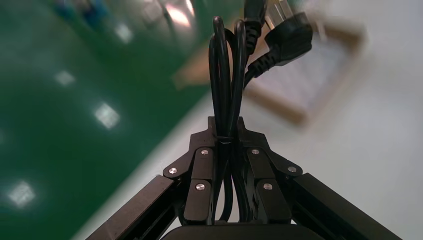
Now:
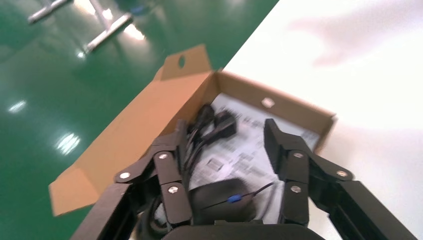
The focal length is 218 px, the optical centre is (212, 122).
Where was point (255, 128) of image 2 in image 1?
[314, 56]
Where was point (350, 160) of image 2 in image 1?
[378, 72]
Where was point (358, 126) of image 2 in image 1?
[387, 54]
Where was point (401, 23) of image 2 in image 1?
out of view
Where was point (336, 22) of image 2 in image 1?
out of view
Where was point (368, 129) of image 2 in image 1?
[394, 56]
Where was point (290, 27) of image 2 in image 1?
out of view
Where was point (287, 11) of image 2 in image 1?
out of view
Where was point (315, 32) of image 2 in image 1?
out of view
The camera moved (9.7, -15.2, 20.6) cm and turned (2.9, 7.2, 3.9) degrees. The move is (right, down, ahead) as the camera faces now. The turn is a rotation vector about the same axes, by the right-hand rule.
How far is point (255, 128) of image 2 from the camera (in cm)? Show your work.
In image 1: (314, 56)
Lens distortion: small
With the camera's turn undone = (314, 56) rotated by (-2.9, -7.2, -3.9) degrees = (277, 65)
Disparity in y = 65 - 128 = -63 px
Pixels from centre = 65 - 122 = -57 px
Depth = (focal length × move down - pixels from centre × move ahead) / disparity = (218 × (-15.2) - (-57) × 20.6) / (-63) = (-3313.6 - (-1174.2)) / (-63) = -2139.4 / (-63) = 34.0 cm
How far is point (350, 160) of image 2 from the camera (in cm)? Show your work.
In image 1: (378, 72)
Lens distortion: small
With the camera's turn undone = (378, 72) rotated by (-2.9, -7.2, -3.9) degrees = (334, 78)
Disparity in y = 78 - 160 = -82 px
Pixels from centre = 78 - 122 = -44 px
Depth = (focal length × move down - pixels from centre × move ahead) / disparity = (218 × (-15.2) - (-44) × 20.6) / (-82) = (-3313.6 - (-906.4)) / (-82) = -2407.2 / (-82) = 29.4 cm
